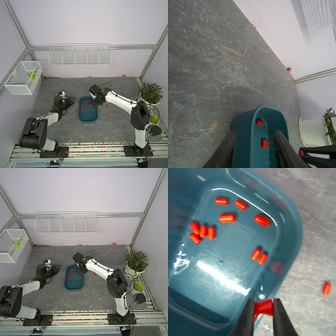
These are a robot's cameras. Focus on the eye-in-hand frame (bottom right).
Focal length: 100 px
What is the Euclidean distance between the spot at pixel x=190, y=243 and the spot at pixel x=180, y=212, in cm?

5 cm.

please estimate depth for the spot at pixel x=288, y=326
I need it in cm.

7 cm.

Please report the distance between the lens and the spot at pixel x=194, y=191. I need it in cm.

16 cm.

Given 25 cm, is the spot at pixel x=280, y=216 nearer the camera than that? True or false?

True.

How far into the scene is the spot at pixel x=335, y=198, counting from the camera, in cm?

16 cm.

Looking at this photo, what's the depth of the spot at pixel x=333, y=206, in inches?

6 in.

